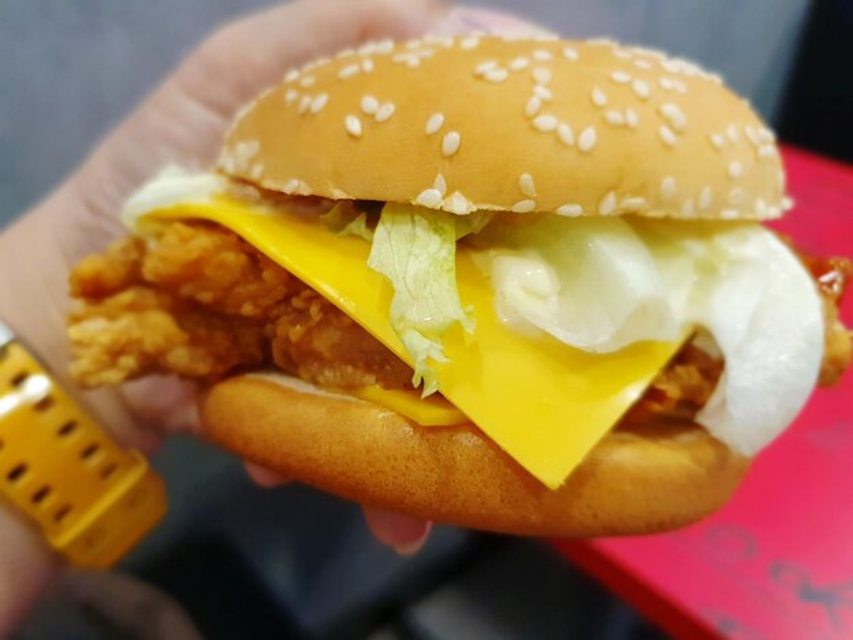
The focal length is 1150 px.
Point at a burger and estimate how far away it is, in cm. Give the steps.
Position in the image: (483, 285)
Edge pixels: (79, 268), (837, 301)
Span in pixels = √((837 − 79)² + (301 − 268)²) = 759 px
Physical span ≈ 14.5 cm
Depth = focal length × physical span ÷ span in pixels = 1150 × 14.5 ÷ 759 = 22.0 cm
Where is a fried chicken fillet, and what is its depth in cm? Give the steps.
Position in the image: (293, 326)
Edge pixels: (81, 309), (849, 358)
Span in pixels = √((849 − 81)² + (358 − 309)²) = 770 px
Physical span ≈ 15.5 cm
Depth = focal length × physical span ÷ span in pixels = 1150 × 15.5 ÷ 770 = 23.1 cm
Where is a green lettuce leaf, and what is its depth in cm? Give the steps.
Position in the image: (420, 282)
Edge pixels: (409, 204), (435, 390)
Span in pixels = √((435 − 409)² + (390 − 204)²) = 188 px
Physical span ≈ 3.4 cm
Depth = focal length × physical span ÷ span in pixels = 1150 × 3.4 ÷ 188 = 20.8 cm
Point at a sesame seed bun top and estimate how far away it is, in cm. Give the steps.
Position in the image: (514, 130)
Edge pixels: (236, 121), (776, 146)
Span in pixels = √((776 − 236)² + (146 − 121)²) = 541 px
Physical span ≈ 10.0 cm
Depth = focal length × physical span ÷ span in pixels = 1150 × 10.0 ÷ 541 = 21.3 cm
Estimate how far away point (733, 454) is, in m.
0.230
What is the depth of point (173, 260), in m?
0.224
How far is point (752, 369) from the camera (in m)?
0.221
